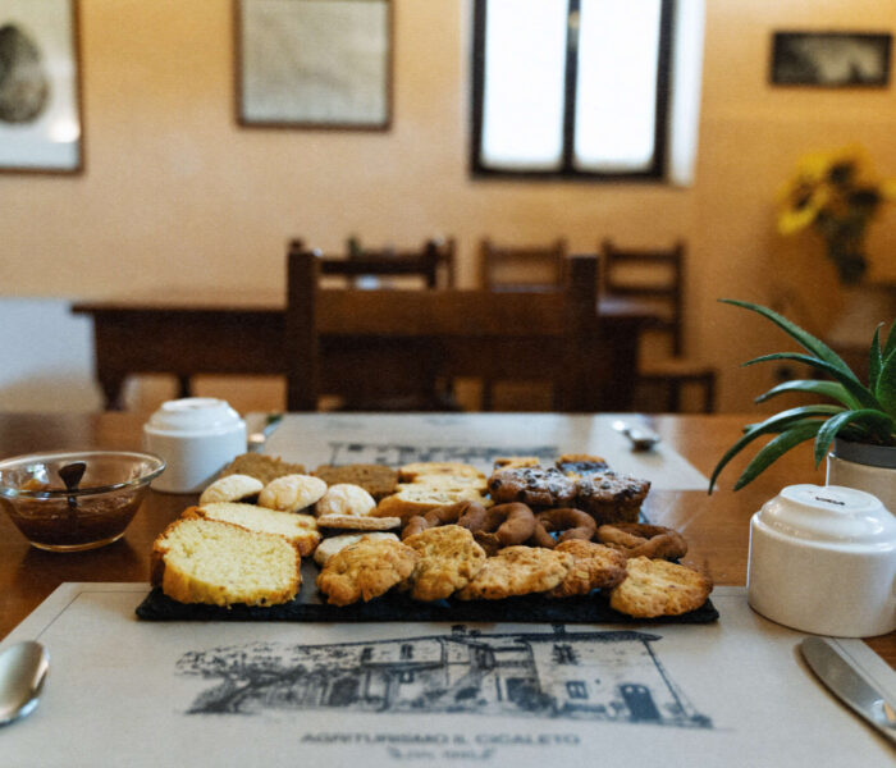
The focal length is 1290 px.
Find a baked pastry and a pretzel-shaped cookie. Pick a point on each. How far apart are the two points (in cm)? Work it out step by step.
Baked pastry: pixel (224, 565), depth ~ 68.1 cm
Pretzel-shaped cookie: pixel (643, 540), depth ~ 72.1 cm
Offset across the image ~ 22.7 cm
Depth offset = 72.1 - 68.1 = 4.0 cm
Straight-line distance = sqrt(offset across the image**2 + depth offset**2) = sqrt(22.7**2 + 4.0**2) = 23.0 cm
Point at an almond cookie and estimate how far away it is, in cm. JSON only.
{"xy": [519, 574], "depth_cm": 66.2}
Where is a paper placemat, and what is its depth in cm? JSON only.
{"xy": [470, 440], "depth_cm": 102.7}
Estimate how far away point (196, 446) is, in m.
0.853
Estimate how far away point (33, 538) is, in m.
0.739
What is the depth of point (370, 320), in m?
1.223
